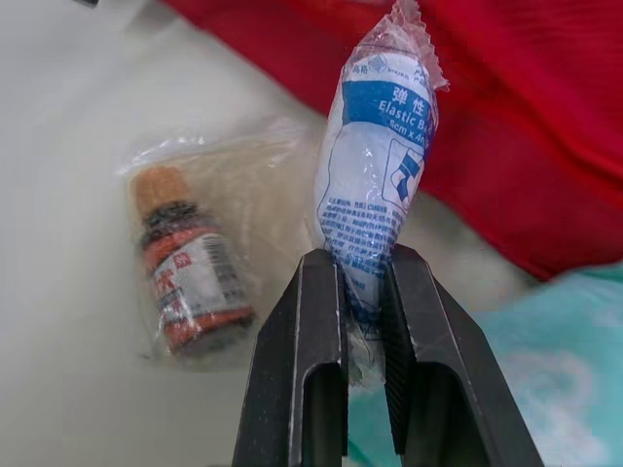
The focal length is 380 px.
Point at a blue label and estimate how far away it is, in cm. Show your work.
Location: (387, 104)
Edge pixels: (343, 94), (433, 127)
Span in pixels = √((433 − 343)² + (127 − 94)²) = 96 px
Physical span ≈ 2.2 cm
Distance = focal length × physical span / span in pixels = 380 × 2.2 / 96 = 8.7 cm
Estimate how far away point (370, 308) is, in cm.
8.0
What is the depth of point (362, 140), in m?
0.082
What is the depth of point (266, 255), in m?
0.132
